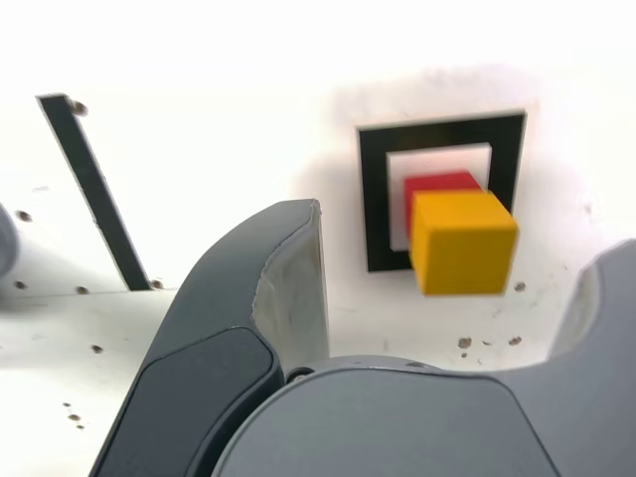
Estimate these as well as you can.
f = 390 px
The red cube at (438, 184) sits 9.2 inches from the camera.
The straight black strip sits 10.4 inches from the camera.
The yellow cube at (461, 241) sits 7.2 inches from the camera.
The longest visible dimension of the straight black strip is 5.8 inches.
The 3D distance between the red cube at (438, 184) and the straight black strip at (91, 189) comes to 9.0 inches.
